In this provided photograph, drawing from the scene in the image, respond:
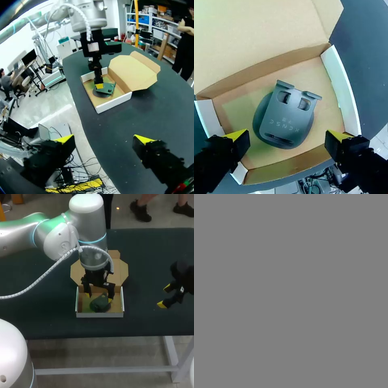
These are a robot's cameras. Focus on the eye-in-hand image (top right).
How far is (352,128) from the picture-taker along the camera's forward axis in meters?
0.144

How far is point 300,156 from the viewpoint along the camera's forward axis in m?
0.155

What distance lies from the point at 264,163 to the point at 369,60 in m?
0.272

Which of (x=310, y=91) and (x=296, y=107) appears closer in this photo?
(x=296, y=107)

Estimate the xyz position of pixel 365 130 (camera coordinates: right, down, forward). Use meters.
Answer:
(0.151, 0.069, 0.180)

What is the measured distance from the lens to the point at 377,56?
7.00 inches

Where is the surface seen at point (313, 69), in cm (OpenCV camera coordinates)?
(3.4, -4.0, 15.8)

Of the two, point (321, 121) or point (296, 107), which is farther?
point (321, 121)

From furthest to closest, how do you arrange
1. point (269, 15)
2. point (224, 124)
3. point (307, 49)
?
point (224, 124) > point (307, 49) > point (269, 15)

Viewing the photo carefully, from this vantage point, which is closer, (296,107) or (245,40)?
(245,40)

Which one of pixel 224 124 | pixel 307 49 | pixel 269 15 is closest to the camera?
pixel 269 15

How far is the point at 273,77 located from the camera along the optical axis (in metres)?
0.151

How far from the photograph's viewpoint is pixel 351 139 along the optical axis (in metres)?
0.075

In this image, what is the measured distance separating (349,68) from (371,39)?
11.3 cm

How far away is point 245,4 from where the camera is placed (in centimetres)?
8.3

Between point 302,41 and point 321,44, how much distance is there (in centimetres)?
2.8

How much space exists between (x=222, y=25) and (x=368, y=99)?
25.9cm

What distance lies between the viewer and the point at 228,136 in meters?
0.090

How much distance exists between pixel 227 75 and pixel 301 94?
0.294 feet

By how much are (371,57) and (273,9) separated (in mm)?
205

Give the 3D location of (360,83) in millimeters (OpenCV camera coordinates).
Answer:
(126, -23, 172)

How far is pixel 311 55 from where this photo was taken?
14.4 cm

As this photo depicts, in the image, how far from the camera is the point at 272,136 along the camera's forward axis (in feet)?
0.448
